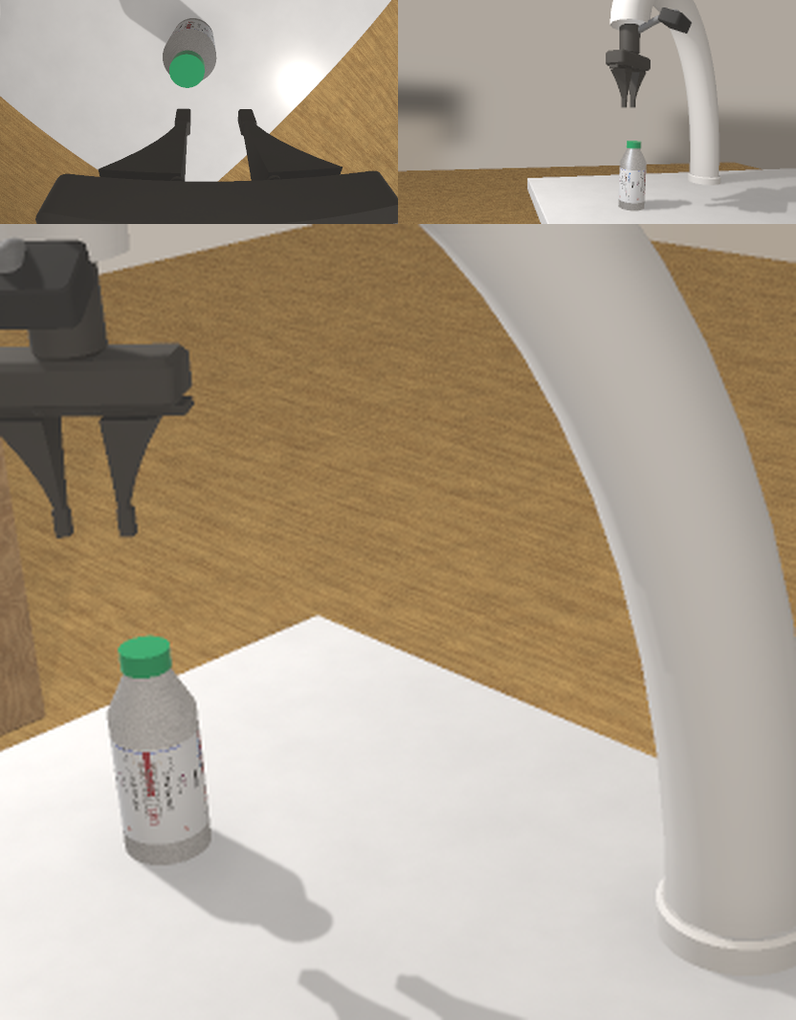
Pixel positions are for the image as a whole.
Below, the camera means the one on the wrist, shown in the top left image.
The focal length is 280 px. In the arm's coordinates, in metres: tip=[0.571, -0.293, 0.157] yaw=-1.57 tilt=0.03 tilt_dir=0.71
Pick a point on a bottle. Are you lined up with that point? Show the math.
Bottle: pixel (187, 60)
Where the gripper would land: (210, 65)
Offset right in the picture ≈ -0.020 m
Offset up in the picture ≈ 0.014 m
Picture right, in the arm's axes = (cos(yaw), sin(yaw)) = (cos(-1.57), sin(-1.57)) = (0.001, -1.000)
Picture up, in the arm's axes = (-sin(yaw), cos(yaw)) = (1.000, 0.001)
Move = offset right × picture right + offset up × picture up = -0.020 × (0.001, -1.000) + 0.014 × (1.000, 0.001) = (0.014, 0.020) m
Goal = tip + move = (0.571, -0.293) + (0.014, 0.020) = (0.585, -0.273) m
Length of the move = √(0.014² + 0.020²) = 0.024 m
Lined up (within 0.02 m)? 0.024 ≥ 0.02, so no
